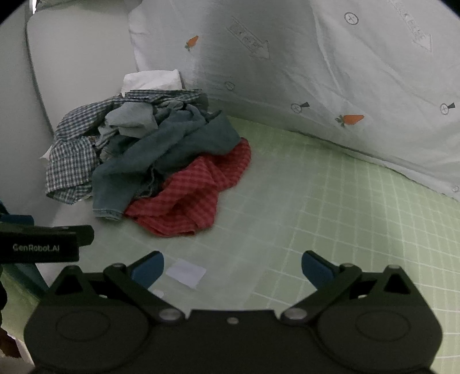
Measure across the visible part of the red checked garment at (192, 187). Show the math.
Real size ≈ 11.2 cm
Opposite edges: (181, 170), (214, 219)
Apparent size = √((214 - 181)² + (219 - 170)²) = 59 px
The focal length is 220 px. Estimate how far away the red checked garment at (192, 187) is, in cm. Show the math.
Distance = focal length × real size / apparent size = 220 × 11.2 / 59 = 41.8 cm
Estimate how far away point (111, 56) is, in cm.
53.6
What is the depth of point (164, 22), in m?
0.479
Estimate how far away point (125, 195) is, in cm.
40.6
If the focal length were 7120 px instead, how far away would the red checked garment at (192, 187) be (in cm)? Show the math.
Distance = focal length × real size / apparent size = 7120 × 11.2 / 59 = 1351.6 cm
